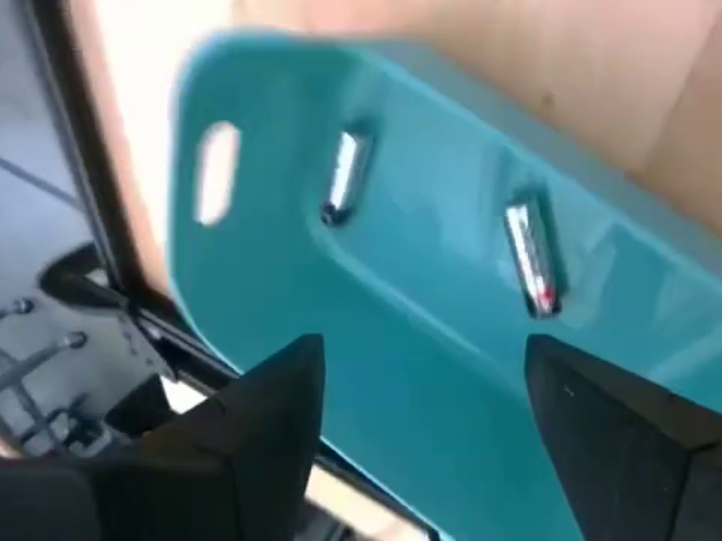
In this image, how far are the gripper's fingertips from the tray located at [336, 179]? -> Approx. 127 millimetres
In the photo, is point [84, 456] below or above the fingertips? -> Below
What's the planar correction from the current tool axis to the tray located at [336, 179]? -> Left by 33 millimetres; up by 22 millimetres
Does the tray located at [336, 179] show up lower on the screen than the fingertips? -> No
